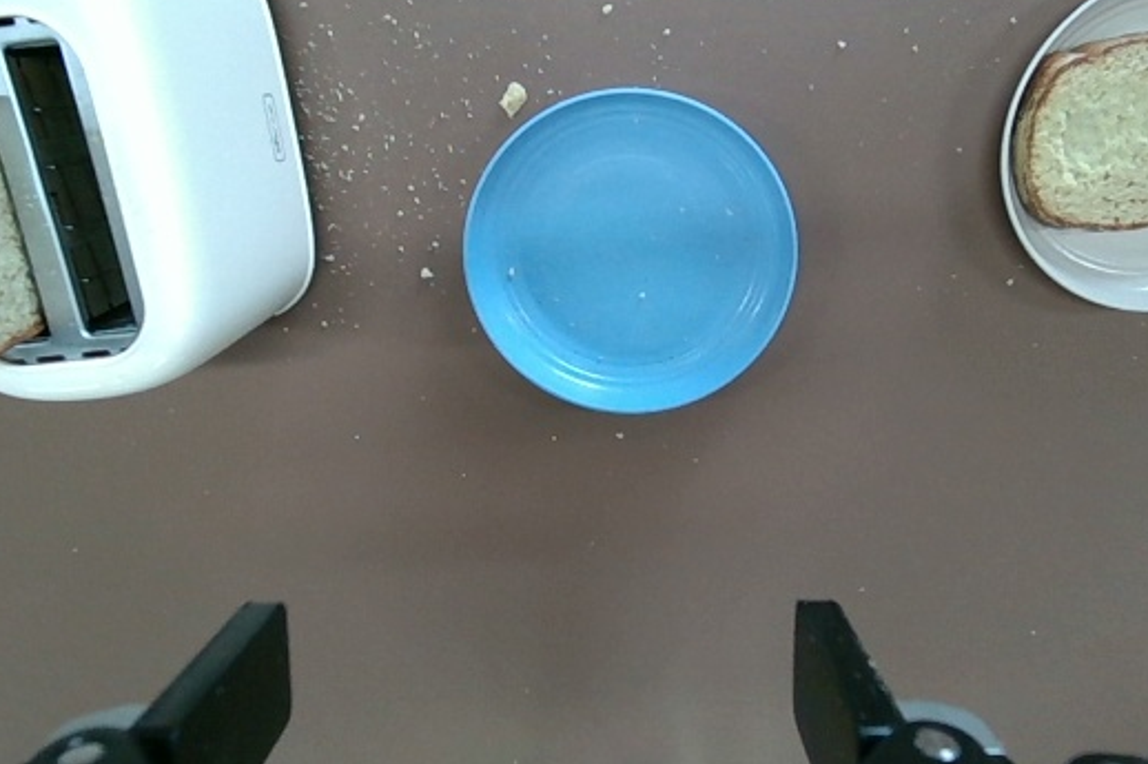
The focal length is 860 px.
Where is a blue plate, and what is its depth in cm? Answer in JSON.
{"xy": [632, 246], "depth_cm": 52.8}
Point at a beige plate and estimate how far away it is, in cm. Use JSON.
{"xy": [1144, 273], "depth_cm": 51.8}
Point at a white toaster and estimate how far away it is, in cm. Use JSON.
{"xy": [191, 109], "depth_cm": 39.1}
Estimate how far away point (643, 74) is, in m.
0.50
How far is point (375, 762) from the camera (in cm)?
65.2
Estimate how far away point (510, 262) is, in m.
0.53
